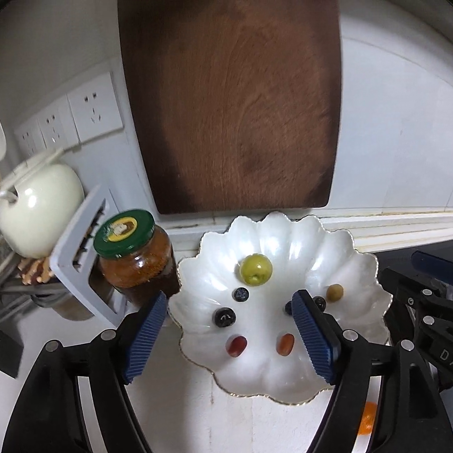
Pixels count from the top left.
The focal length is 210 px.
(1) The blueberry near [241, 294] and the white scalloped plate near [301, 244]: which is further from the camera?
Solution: white scalloped plate
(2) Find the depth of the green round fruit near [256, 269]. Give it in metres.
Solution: 0.295
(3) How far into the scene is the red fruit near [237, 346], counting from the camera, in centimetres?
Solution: 23.7
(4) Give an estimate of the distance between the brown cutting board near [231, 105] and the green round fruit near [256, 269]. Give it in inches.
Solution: 8.6
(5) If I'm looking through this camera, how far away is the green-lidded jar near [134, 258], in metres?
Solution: 0.226
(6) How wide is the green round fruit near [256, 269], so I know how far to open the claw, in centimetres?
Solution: 4.8
